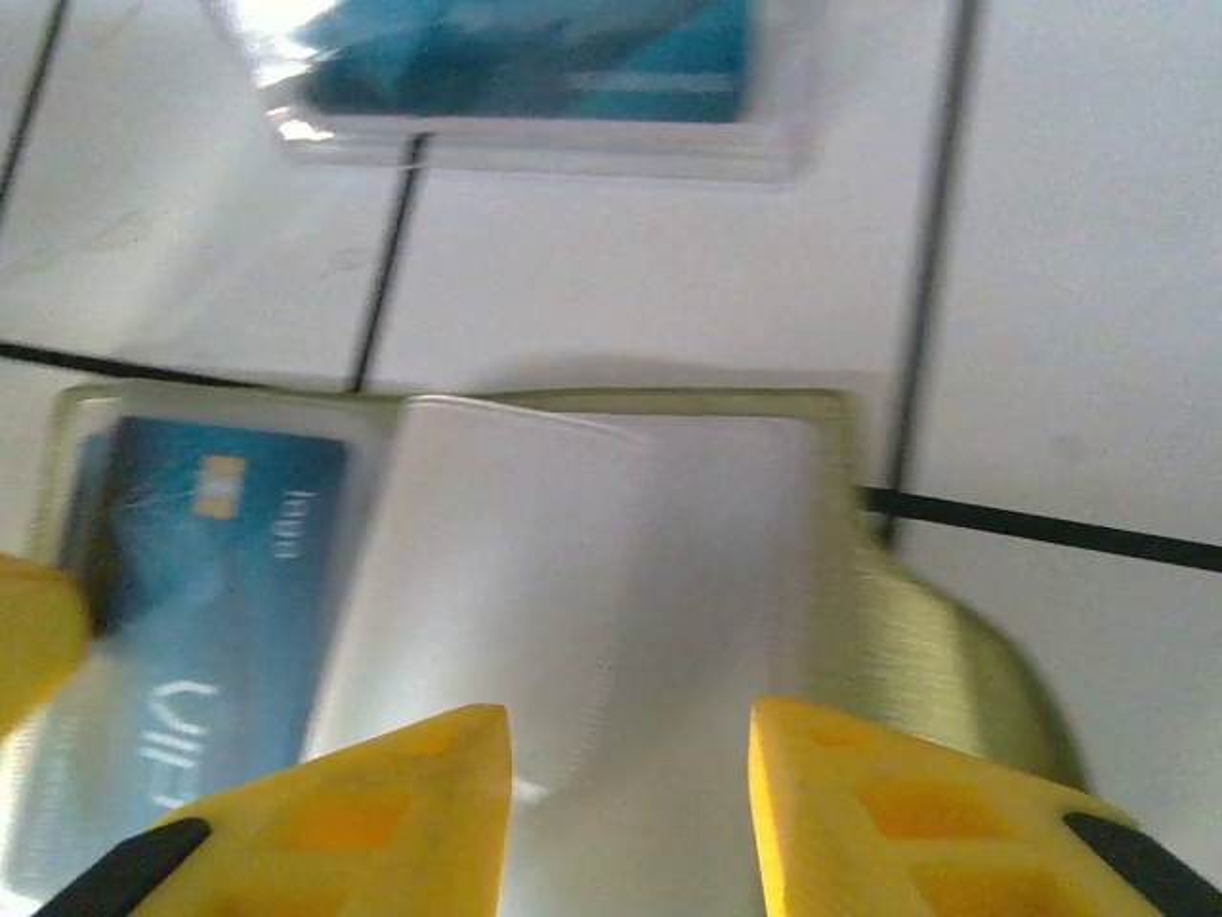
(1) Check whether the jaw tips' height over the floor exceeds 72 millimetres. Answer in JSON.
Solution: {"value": false}
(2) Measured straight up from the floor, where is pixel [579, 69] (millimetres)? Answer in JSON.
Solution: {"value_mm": 15}
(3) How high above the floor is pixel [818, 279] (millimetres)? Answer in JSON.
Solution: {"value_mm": 0}
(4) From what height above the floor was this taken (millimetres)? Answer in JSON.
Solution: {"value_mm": 128}
